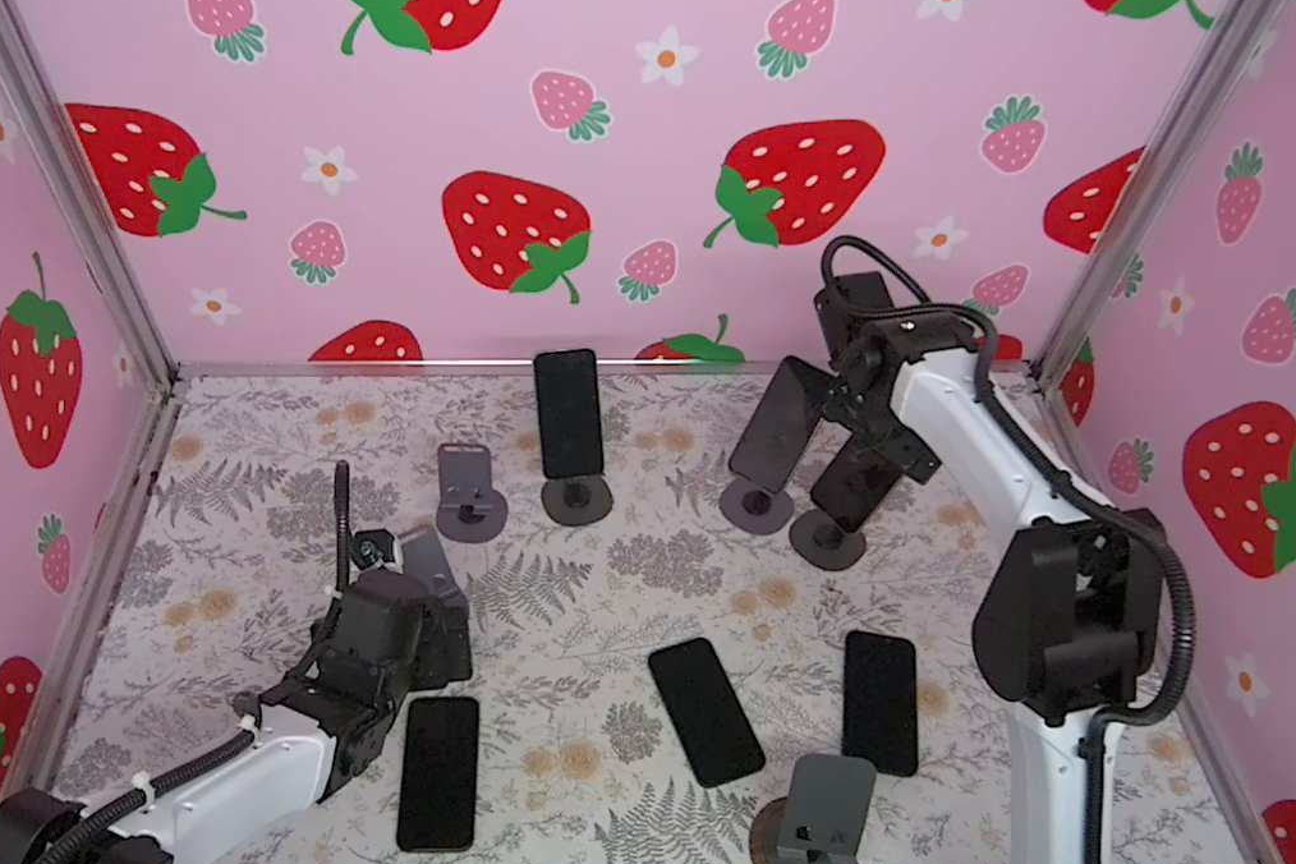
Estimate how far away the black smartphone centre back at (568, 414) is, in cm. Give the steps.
Real span ≈ 14.5 cm
Edges: (564, 349), (571, 480)
Span in the image = √((571 - 564)² + (480 - 349)²) = 131 px
Focal length ≈ 930 px
Distance from the camera = focal length · real span / span in the image = 930 · 14.5 / 131 = 102.9 cm
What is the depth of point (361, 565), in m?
0.787
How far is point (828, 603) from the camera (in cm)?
101.4
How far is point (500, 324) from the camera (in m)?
1.219
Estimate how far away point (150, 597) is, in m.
1.019
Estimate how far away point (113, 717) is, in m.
0.932
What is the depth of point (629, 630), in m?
0.991
